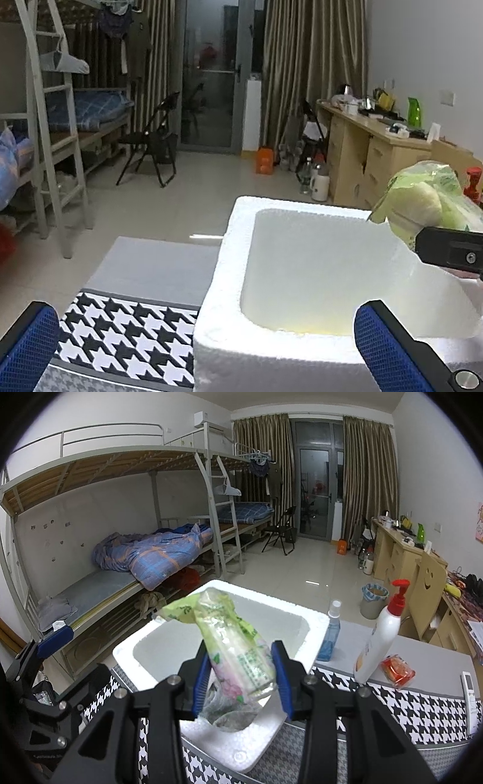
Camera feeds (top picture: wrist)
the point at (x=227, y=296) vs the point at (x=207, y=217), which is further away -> The point at (x=207, y=217) is the more distant one.
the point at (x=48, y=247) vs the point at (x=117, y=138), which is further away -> The point at (x=117, y=138) is the more distant one.
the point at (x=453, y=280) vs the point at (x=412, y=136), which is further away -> The point at (x=412, y=136) is the more distant one.
